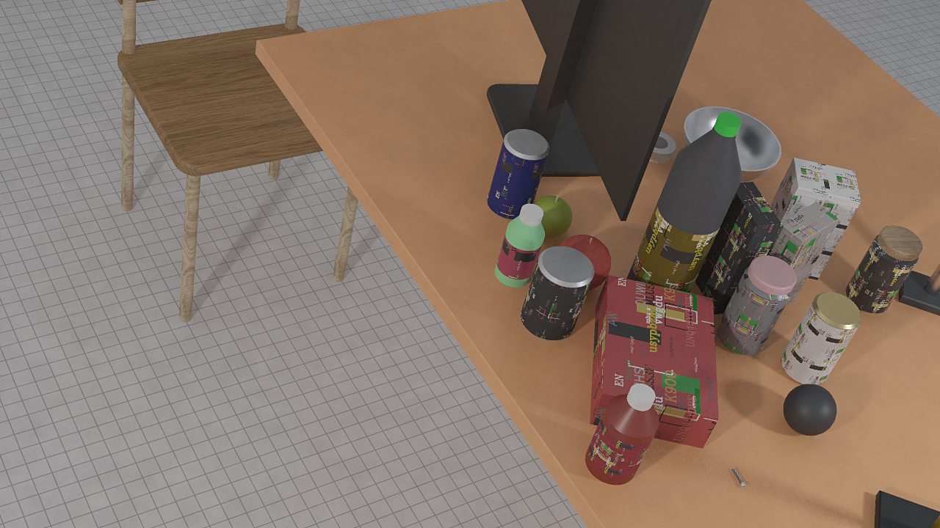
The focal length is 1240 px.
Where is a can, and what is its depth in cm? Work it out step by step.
Pixel: (518, 172)
Edges: (503, 218), (531, 130)
Apparent span = √((531 − 503)² + (218 − 130)²) = 92 px
Actual span ≈ 13.3 cm
Depth = focal length × actual span / apparent span = 1240 × 13.3 / 92 = 179.3 cm
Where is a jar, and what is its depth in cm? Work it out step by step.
Pixel: (756, 305)
Edges: (733, 351), (780, 259)
Apparent span = √((780 − 733)² + (351 − 259)²) = 103 px
Actual span ≈ 14.2 cm
Depth = focal length × actual span / apparent span = 1240 × 14.2 / 103 = 171.0 cm
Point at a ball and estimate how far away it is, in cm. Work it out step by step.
Pixel: (809, 409)
Edges: (791, 391), (828, 428)
Apparent span = √((828 − 791)² + (428 − 391)²) = 52 px
Actual span ≈ 6.5 cm
Depth = focal length × actual span / apparent span = 1240 × 6.5 / 52 = 155.0 cm
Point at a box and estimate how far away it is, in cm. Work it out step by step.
Pixel: (657, 356)
Edges: (593, 348), (716, 374)
Apparent span = √((716 − 593)² + (374 − 348)²) = 126 px
Actual span ≈ 15.9 cm
Depth = focal length × actual span / apparent span = 1240 × 15.9 / 126 = 156.5 cm
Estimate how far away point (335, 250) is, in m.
3.018
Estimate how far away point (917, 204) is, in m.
2.018
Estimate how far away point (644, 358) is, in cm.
156.1
